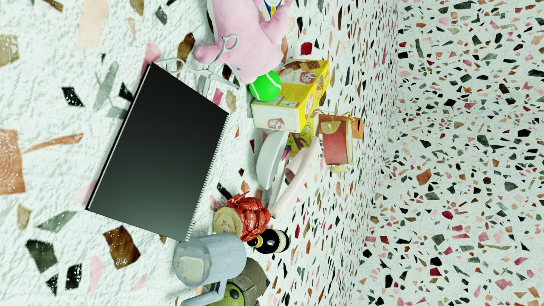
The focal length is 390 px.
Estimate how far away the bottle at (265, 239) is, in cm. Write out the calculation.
Opposite edges: (246, 241), (290, 241)
Actual span ≈ 10.3 cm
Apparent span = 290 − 246 = 44 px
Distance = focal length × actual span / apparent span = 390 × 10.3 / 44 = 91.3 cm
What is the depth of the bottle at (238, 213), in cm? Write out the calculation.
Opposite edges: (216, 233), (258, 199)
Actual span ≈ 10.7 cm
Apparent span = √((258 − 216)² + (233 − 199)²) = 54 px
Distance = focal length × actual span / apparent span = 390 × 10.7 / 54 = 77.3 cm
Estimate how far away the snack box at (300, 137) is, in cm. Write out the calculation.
Opposite edges: (317, 111), (289, 157)
Actual span ≈ 13.9 cm
Apparent span = √((317 − 289)² + (157 − 111)²) = 54 px
Distance = focal length × actual span / apparent span = 390 × 13.9 / 54 = 100.4 cm
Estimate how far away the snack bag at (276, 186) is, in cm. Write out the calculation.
Opposite edges: (287, 150), (270, 212)
Actual span ≈ 15.7 cm
Apparent span = √((287 − 270)² + (212 − 150)²) = 64 px
Distance = focal length × actual span / apparent span = 390 × 15.7 / 64 = 95.7 cm
